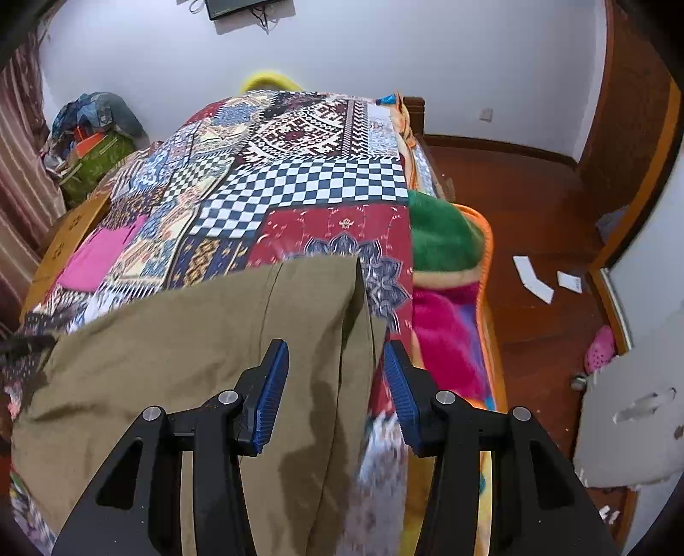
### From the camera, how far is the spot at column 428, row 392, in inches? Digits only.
3.1

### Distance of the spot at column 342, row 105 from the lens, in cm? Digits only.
43.7

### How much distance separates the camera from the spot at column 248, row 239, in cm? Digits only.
27.3

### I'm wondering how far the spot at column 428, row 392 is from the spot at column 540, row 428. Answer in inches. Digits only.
1.6

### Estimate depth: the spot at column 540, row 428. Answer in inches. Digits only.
2.0

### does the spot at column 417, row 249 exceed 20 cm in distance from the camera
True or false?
True

